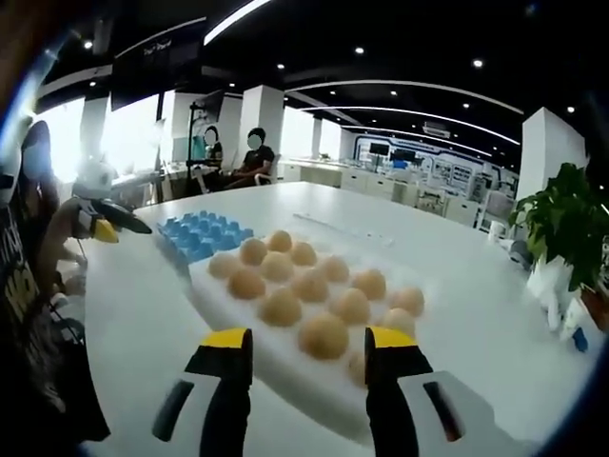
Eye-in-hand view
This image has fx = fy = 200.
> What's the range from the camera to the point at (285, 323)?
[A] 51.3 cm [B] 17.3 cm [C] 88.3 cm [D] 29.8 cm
[B]
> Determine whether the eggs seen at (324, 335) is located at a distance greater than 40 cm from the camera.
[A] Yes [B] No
[B]
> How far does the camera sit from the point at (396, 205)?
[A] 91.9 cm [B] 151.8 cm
[A]
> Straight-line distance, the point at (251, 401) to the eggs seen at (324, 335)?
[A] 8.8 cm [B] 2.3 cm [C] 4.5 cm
[A]
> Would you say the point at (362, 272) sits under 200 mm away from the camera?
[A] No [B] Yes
[A]
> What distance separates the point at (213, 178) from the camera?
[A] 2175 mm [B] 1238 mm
[A]
